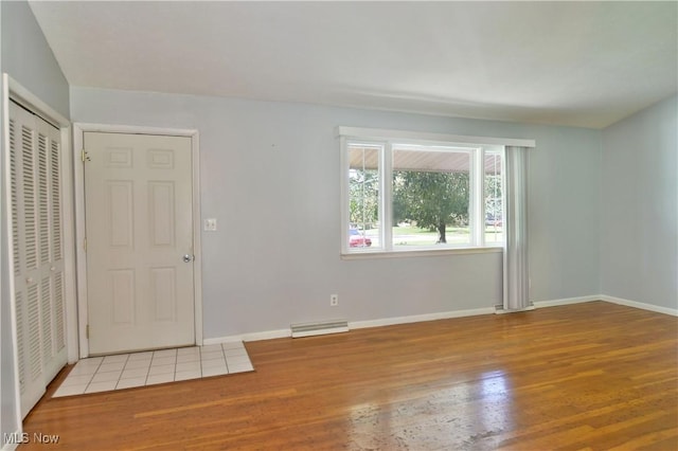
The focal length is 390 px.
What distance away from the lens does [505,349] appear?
11.7 feet

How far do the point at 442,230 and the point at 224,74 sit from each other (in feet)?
9.79

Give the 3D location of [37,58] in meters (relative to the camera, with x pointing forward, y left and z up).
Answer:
(2.66, 2.08, 1.15)

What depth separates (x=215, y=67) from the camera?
3.25 metres

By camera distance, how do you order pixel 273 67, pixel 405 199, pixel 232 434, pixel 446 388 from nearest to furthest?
pixel 232 434 → pixel 446 388 → pixel 273 67 → pixel 405 199

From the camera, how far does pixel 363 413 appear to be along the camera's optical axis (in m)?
2.45

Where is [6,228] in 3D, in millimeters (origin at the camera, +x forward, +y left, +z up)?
(2135, 1838, -15)

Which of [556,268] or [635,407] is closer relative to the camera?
[635,407]

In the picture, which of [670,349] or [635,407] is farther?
[670,349]

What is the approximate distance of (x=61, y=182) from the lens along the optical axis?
10.5 ft

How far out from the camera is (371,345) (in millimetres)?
3699

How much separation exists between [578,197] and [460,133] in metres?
2.08

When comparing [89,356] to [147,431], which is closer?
[147,431]

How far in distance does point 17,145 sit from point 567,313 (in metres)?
5.62

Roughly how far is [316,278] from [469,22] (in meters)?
2.69

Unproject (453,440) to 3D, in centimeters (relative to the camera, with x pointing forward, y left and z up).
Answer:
(216, -64, -121)

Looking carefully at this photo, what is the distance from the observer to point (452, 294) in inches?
184

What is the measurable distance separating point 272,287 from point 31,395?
2.01 metres

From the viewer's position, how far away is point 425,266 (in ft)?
14.9

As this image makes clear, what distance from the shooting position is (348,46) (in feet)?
10.1

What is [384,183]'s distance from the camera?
436cm

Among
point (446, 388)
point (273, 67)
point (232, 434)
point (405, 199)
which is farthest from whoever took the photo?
point (405, 199)

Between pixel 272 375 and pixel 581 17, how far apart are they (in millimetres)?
3634
